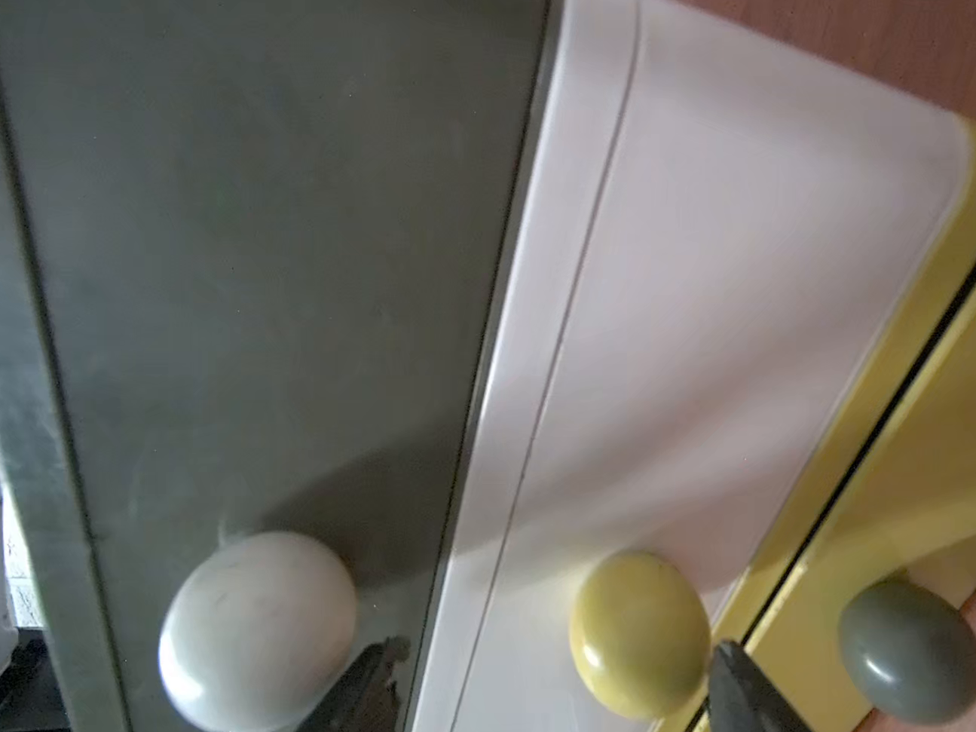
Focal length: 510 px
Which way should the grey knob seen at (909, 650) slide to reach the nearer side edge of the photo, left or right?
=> right
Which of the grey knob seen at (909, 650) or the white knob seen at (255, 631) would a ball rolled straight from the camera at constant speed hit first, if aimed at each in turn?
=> the white knob
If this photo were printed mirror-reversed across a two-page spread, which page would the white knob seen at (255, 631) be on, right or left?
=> right
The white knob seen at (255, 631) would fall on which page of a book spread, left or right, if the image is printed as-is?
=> left
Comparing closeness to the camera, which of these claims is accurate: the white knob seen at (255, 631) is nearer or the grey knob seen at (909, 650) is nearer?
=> the white knob is nearer
